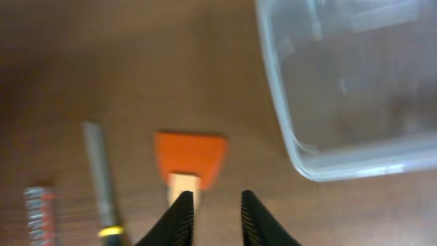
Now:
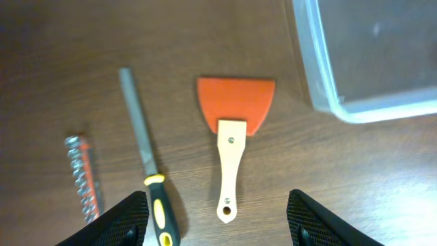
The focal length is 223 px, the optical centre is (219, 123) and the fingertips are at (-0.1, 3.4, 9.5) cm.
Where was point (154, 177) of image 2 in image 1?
[109, 229]
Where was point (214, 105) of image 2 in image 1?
[169, 159]
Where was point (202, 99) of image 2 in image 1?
[158, 153]
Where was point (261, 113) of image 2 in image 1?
[210, 168]
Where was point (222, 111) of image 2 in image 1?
[176, 165]
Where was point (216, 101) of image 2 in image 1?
[170, 155]
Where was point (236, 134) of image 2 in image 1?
[187, 187]
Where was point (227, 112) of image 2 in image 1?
[179, 166]
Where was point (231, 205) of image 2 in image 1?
out of view
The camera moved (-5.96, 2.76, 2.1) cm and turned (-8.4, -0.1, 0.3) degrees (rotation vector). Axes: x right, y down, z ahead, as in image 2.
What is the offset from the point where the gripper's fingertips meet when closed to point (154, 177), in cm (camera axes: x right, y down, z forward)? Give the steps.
Match in image 1: (109, 229)
Lens distortion: small
Without the rotation = (109, 229) rotated by (8.4, 0.1, -0.3) degrees = (116, 192)
Shift in x = 116 − 154 = -38 px
Pixels from centre = 116 − 219 = -103 px
Depth = (focal length × move right − pixels from centre × move ahead) ÷ shift = (223 × (-5.96) − (-103) × 2.1) ÷ (-38) = (-1329.08 − (-216.3)) ÷ (-38) = -1112.78 ÷ (-38) = 29.3 cm
Right of the camera = (x − centre x) × depth ÷ focal length = (154 − 219) × 29.3 ÷ 223 = -8.5 cm
Down from the camera = (y − centre y) × depth ÷ focal length = (177 − 123) × 29.3 ÷ 223 = 7.1 cm
Offset = (right, down, depth) − fingertips = (-8.5, 7.1, 29.3) − (-0.1, 3.4, 9.5) = (-8.4, 3.7, 19.8) cm
Between the fingers? no
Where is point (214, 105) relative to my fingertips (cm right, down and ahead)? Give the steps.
Match in image 1: (169, 159)
Lens distortion: small
Without the rotation = (169, 159) rotated by (8.4, 0.1, -0.3) degrees = (170, 126)
Shift in x = 170 − 214 = -44 px
Pixels from centre = 170 − 219 = -49 px
Depth = (focal length × move right − pixels from centre × move ahead) ÷ shift = (223 × (-5.96) − (-49) × 2.1) ÷ (-44) = (-1329.08 − (-102.9)) ÷ (-44) = -1226.18 ÷ (-44) = 27.9 cm
Right of the camera = (x − centre x) × depth ÷ focal length = (214 − 219) × 27.9 ÷ 223 = -0.6 cm
Down from the camera = (y − centre y) × depth ÷ focal length = (105 − 123) × 27.9 ÷ 223 = -2.3 cm
Offset = (right, down, depth) − fingertips = (-0.6, -2.3, 27.9) − (-0.1, 3.4, 9.5) = (-0.5, -5.7, 18.4) cm
Between the fingers? no
